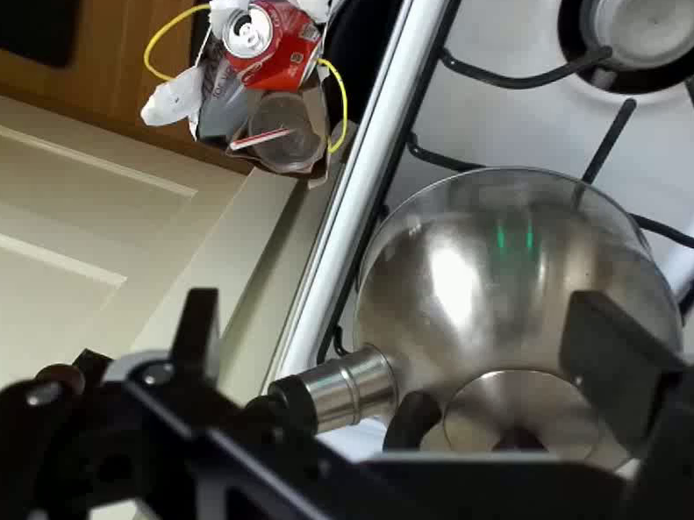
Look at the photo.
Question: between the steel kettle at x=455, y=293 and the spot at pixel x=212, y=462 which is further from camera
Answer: the steel kettle at x=455, y=293

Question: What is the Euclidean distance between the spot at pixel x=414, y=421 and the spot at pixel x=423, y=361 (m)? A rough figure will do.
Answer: 0.03 m

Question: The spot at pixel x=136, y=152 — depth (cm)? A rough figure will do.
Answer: 142 cm

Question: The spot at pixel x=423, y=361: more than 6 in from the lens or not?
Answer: yes

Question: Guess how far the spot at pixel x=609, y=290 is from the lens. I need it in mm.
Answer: 344 mm

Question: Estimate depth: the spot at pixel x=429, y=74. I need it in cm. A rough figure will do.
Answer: 40 cm

